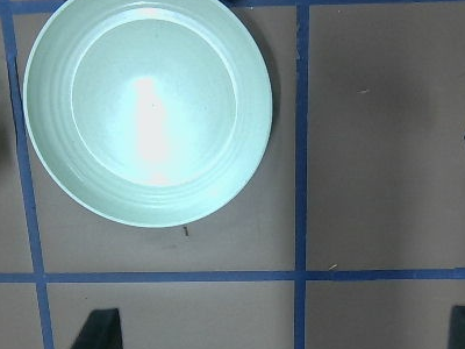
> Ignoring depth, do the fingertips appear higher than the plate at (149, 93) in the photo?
no
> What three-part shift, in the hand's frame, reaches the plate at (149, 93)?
left: 0.096 m, up: 0.053 m, forward: 0.298 m
